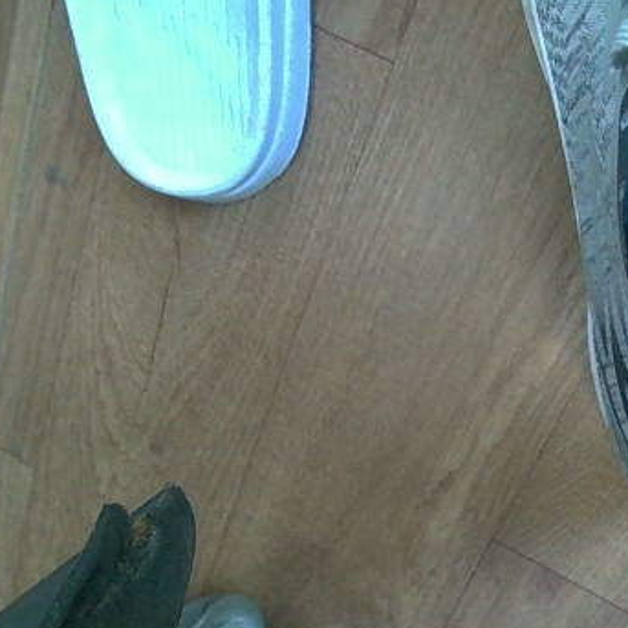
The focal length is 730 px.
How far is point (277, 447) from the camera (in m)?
0.304
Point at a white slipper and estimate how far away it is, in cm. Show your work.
Position in the image: (200, 37)
Edge pixels: (77, 54), (310, 54)
Size in the image = 310 − 77 = 233 px
True size ≈ 8.2 cm
Distance = focal length × true size / size in the image = 730 × 8.2 / 233 = 25.7 cm
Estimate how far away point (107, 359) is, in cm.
31.8
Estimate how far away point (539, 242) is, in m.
0.245
